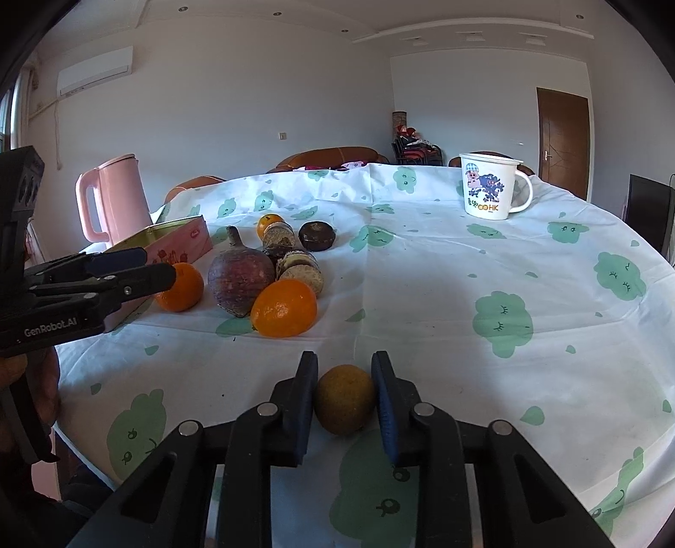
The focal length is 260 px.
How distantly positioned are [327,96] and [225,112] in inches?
60.35

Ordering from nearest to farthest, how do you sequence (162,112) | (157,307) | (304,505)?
(304,505)
(157,307)
(162,112)

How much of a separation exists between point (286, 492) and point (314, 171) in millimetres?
545

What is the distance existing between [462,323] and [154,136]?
9.186 ft

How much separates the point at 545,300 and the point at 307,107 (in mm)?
3592

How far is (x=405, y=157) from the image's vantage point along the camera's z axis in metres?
3.886

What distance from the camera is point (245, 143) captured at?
2528 millimetres

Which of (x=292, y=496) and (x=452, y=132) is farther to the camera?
(x=452, y=132)

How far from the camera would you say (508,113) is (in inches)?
111.81

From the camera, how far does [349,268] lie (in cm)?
22.9

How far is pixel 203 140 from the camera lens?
2181 millimetres

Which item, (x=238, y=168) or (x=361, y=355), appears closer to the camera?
(x=361, y=355)

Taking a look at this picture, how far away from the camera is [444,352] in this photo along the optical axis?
0.428ft

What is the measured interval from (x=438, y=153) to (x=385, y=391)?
4.581 m

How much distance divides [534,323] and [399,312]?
9.6cm

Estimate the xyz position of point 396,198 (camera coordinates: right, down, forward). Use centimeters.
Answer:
(10.6, -13.8, 45.8)

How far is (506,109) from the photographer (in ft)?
9.294

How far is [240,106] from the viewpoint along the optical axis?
232.3 centimetres

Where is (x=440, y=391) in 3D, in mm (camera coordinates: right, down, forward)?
(49, 55, 108)

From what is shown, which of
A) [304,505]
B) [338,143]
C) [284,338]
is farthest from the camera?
[338,143]

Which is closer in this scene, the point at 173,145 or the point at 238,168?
the point at 173,145

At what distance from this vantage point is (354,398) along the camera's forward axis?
0.288 feet

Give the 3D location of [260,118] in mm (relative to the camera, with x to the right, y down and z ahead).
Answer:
(-888, -1799, 2552)
